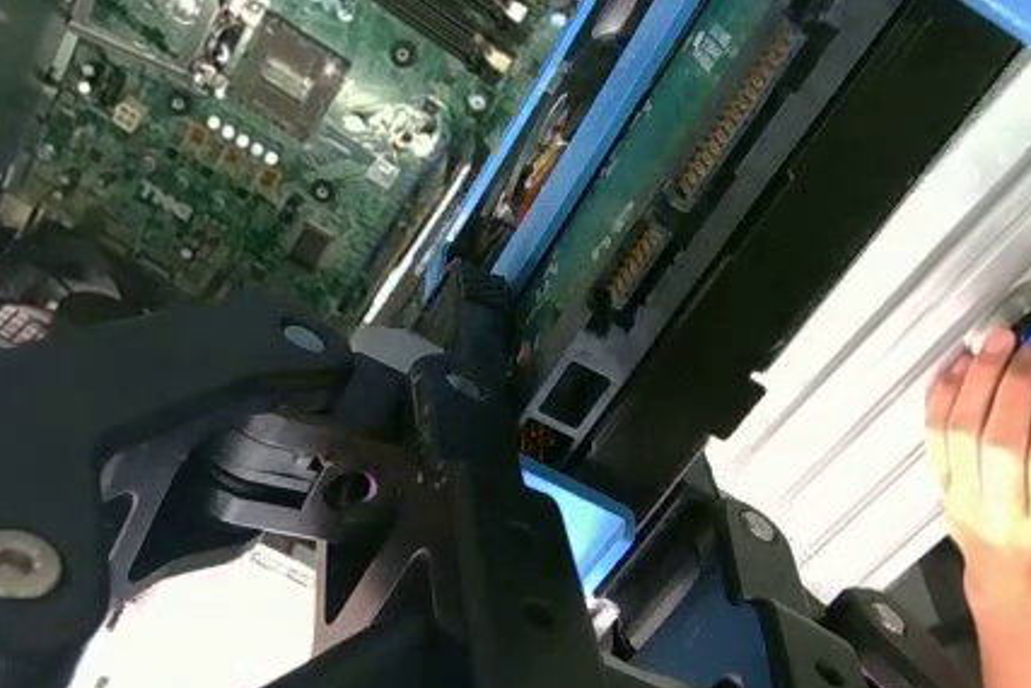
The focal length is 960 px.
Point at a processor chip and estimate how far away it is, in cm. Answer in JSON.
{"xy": [288, 76], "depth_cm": 42.3}
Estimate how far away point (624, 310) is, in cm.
12.1
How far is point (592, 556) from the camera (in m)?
0.134
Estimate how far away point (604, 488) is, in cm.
13.2
